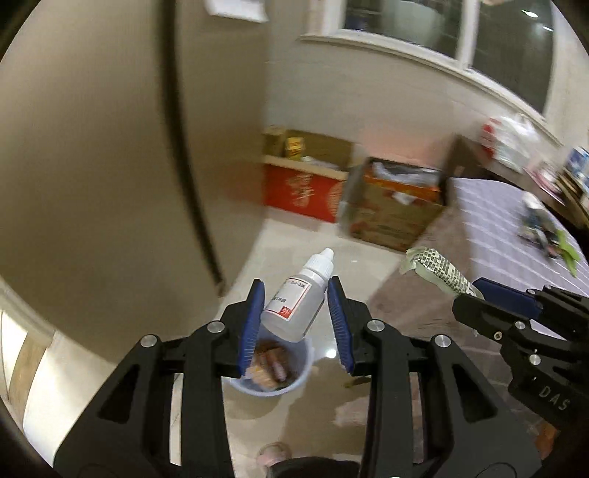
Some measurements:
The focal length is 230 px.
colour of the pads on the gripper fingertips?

blue

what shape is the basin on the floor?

round

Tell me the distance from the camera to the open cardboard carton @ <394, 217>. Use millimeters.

1030 millimeters.

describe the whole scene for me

An indoor room with a tall metallic fridge-like unit on the left, a pale tiled floor and a cloth-covered table on the right. Two black grippers with blue pads are in view, one by a small white bottle and the other by a shiny patterned packet. Open cardboard boxes sit by the back wall below a window, and a basin with some items in it is on the floor.

